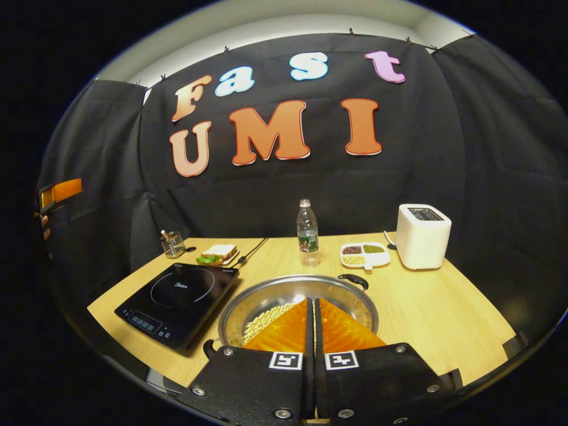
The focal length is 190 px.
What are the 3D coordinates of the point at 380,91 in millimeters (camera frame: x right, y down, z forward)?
(389, -615, 582)

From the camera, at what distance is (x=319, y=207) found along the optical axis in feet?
2.591

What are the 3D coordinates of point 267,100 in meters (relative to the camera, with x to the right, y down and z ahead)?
(-0.093, -0.564, 0.704)

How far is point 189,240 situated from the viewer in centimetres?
88.9

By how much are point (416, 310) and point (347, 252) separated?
305mm

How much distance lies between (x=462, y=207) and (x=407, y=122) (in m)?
0.535

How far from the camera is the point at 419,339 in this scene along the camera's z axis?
0.185 m

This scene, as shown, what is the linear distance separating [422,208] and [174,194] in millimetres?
1125

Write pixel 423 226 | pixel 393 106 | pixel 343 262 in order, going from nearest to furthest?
pixel 423 226
pixel 343 262
pixel 393 106

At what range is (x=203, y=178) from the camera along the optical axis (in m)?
0.866

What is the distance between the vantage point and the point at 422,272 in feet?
1.201

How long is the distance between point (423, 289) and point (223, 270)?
0.504 m

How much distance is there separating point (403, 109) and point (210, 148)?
35.54 inches

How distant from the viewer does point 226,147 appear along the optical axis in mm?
801

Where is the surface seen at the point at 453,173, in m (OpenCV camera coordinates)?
(0.760, -0.220, 0.585)

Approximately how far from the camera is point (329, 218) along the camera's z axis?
0.792 m

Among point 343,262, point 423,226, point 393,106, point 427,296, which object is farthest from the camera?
point 393,106

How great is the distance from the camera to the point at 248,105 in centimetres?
72.5

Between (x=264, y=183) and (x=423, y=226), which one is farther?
(x=264, y=183)

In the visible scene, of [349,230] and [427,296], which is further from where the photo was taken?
[349,230]

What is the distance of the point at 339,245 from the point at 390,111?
2.218 ft

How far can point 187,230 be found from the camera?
983mm

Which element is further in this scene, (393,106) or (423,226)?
(393,106)
